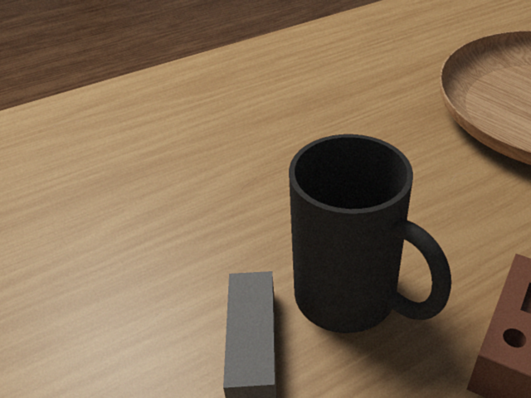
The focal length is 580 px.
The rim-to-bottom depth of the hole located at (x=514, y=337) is 11 millimeters.
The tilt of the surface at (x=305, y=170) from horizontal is 90°.
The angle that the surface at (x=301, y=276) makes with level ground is 90°.
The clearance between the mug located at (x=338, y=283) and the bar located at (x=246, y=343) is 13 millimeters.
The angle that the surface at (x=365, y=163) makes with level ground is 90°.
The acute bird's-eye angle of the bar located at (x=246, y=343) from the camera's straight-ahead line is 3°.
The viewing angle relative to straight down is 48°.
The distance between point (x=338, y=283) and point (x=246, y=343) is 61 millimeters.
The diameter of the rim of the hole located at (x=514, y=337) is 12 millimeters.
